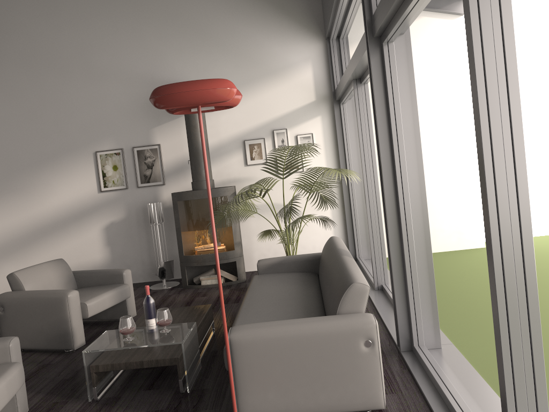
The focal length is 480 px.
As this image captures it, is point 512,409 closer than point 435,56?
Yes

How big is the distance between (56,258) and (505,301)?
650 centimetres

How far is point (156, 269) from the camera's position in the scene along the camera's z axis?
6.77 m

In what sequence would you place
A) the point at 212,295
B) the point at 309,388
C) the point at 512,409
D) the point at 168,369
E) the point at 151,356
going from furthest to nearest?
the point at 212,295 > the point at 168,369 > the point at 151,356 > the point at 309,388 > the point at 512,409

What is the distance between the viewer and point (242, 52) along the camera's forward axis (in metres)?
6.57

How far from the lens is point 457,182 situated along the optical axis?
6506 mm

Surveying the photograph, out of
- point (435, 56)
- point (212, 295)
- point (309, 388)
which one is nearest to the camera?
point (309, 388)

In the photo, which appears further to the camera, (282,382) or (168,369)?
(168,369)

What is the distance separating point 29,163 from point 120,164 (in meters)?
1.33

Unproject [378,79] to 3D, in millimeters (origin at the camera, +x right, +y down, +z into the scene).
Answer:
(719, -744, 3277)

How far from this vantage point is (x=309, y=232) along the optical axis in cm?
664

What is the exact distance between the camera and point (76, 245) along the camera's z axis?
6.81 m

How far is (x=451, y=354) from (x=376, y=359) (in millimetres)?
931

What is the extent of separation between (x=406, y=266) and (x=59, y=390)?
8.59 feet

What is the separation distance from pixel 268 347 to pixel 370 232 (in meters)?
2.59

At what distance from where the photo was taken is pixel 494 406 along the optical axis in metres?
2.52

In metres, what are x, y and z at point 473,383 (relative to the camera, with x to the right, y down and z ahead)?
(1.17, 1.15, 2.80)

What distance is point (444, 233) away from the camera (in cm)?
655

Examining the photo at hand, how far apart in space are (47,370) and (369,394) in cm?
266

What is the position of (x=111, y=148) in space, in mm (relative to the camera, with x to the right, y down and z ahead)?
(-2301, -547, 6717)

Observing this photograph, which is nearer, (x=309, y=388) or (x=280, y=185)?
(x=309, y=388)

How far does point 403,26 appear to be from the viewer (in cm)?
285

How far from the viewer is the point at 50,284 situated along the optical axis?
15.5ft
